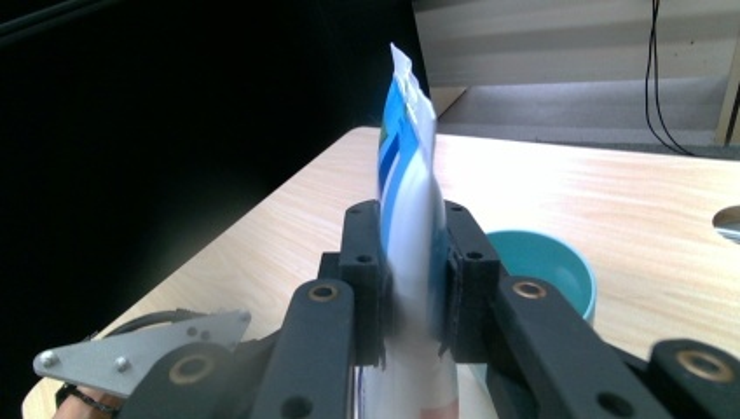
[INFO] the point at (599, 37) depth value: 1301 millimetres
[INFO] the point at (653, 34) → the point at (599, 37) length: 153 millimetres
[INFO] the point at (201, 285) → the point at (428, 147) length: 481 millimetres
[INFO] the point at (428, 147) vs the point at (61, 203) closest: the point at (428, 147)
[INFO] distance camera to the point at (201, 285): 491 millimetres
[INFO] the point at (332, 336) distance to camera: 60 millimetres
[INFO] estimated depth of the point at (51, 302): 1051 millimetres
